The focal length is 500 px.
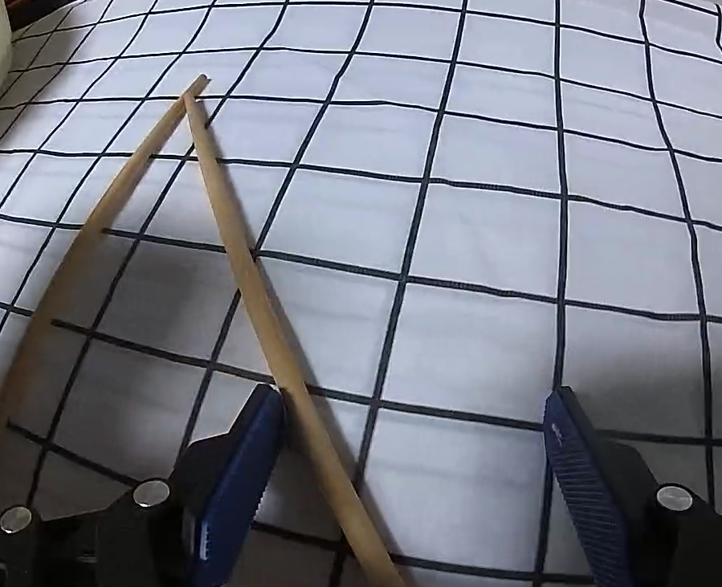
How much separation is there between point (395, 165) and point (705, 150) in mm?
129

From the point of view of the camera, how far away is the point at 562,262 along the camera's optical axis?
14.1cm

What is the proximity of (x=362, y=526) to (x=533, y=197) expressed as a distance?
0.373 feet

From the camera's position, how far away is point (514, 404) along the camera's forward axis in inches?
4.76

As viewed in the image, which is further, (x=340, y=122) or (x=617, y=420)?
(x=340, y=122)

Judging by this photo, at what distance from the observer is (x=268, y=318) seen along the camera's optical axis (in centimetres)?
14.0

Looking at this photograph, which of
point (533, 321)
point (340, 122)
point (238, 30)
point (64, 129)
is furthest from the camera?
point (238, 30)

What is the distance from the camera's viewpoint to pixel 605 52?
19.4 centimetres

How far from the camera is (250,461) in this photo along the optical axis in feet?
0.32

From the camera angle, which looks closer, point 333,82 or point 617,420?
point 617,420

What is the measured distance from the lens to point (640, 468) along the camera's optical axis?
0.08 metres

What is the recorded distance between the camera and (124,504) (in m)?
0.07

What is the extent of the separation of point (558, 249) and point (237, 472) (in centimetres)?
11.1

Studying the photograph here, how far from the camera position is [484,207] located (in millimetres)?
155

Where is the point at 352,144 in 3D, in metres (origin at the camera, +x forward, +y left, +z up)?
(0.175, 0.004, 0.054)

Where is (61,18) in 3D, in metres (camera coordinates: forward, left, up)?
(0.272, 0.225, 0.196)

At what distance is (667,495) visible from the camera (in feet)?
0.22

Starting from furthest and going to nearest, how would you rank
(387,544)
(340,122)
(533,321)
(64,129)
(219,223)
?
(64,129), (340,122), (219,223), (533,321), (387,544)

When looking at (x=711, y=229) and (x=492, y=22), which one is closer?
(x=711, y=229)

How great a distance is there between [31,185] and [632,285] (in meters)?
0.24

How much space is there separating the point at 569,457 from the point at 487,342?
0.04 m

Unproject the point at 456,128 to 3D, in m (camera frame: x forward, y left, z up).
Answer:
(0.176, -0.035, 0.062)

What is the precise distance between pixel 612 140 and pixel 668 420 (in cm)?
11.1
